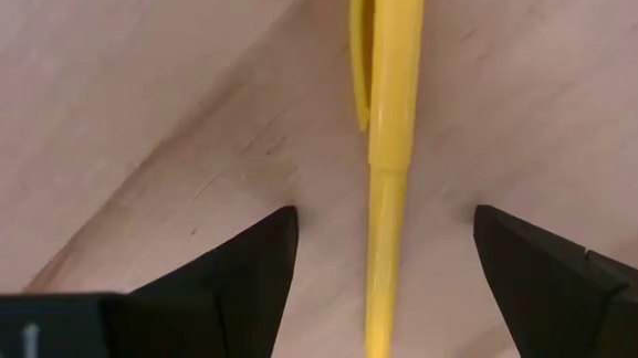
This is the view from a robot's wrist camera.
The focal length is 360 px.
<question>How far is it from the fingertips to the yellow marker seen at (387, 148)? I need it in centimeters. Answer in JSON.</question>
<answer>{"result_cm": 2.8}</answer>
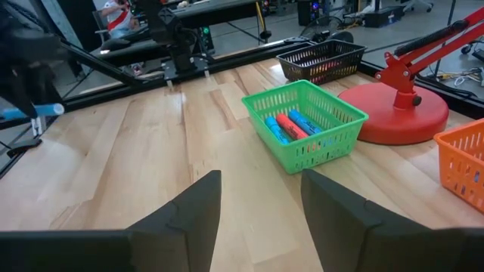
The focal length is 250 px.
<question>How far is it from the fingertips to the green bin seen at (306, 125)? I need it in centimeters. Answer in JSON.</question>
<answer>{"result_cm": 26.6}</answer>
